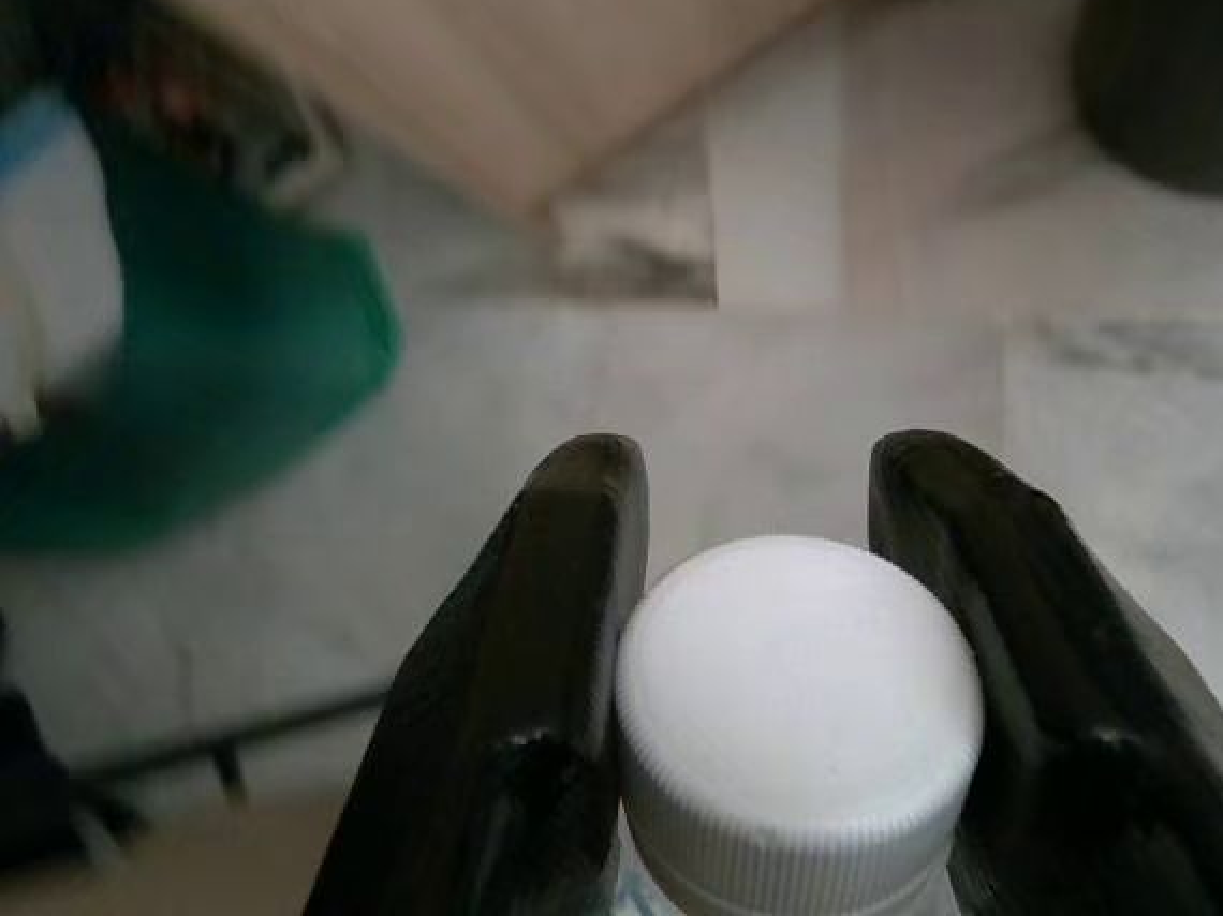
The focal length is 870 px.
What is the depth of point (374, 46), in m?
0.470
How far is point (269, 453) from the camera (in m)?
0.812
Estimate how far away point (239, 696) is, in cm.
81.0
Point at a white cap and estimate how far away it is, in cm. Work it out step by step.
Location: (794, 691)
Edge pixels: (621, 726), (983, 726)
Span in pixels = 983 - 621 = 362 px
Real span ~ 2.6 cm
Depth = focal length * real span / span in pixels = 870 * 2.6 / 362 = 6.2 cm
